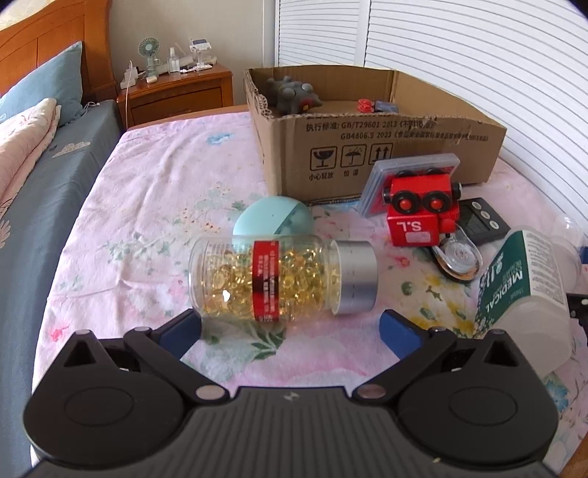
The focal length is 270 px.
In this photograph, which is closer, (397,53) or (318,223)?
(318,223)

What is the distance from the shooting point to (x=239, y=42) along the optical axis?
1138mm

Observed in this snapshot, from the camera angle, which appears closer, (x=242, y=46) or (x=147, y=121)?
(x=147, y=121)

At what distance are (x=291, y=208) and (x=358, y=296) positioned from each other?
0.264 ft

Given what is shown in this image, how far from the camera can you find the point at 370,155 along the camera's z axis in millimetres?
198

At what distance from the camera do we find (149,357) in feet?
0.234

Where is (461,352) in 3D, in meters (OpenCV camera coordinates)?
(0.059, 0.036, 0.076)

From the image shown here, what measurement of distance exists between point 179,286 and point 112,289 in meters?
0.053

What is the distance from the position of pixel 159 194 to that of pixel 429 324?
0.807 feet

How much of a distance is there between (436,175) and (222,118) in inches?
12.18

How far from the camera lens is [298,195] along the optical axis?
8.30 inches

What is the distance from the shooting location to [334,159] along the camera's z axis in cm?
19.4

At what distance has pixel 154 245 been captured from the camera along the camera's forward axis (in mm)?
189

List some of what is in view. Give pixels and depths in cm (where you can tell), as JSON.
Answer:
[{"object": "teal round case", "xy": [273, 220], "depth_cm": 17.7}, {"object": "wooden nightstand", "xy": [180, 92], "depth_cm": 88.3}, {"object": "grey plush toy", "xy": [291, 93], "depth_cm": 30.2}, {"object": "cardboard box", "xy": [367, 154], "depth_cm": 19.7}, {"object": "glass dish", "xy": [458, 255]}, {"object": "red card case", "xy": [392, 168], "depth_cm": 17.2}]

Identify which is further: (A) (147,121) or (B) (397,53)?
(A) (147,121)

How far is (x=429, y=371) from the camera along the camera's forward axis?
67 mm

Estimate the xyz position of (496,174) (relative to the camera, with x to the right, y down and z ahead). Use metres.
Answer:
(0.270, -0.095, 0.276)

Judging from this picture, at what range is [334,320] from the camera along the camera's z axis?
152 mm
